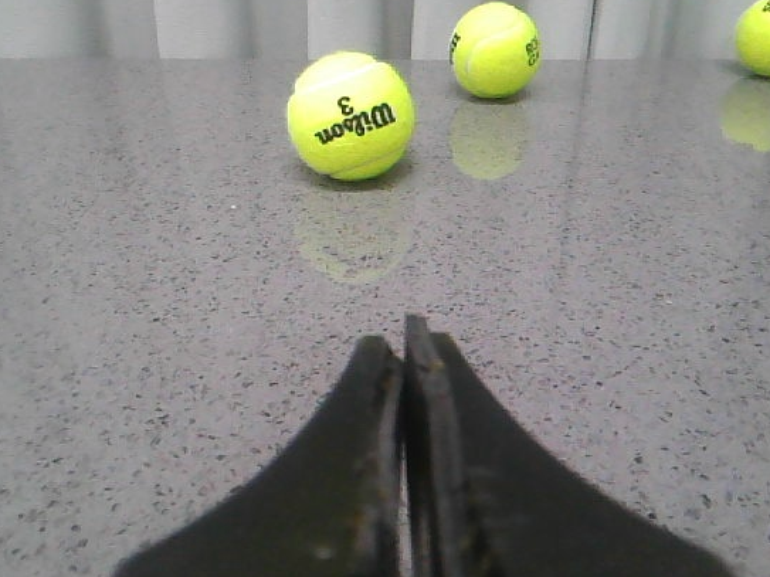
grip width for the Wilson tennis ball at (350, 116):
6.9 centimeters
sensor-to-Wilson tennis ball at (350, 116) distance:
36.0 centimeters
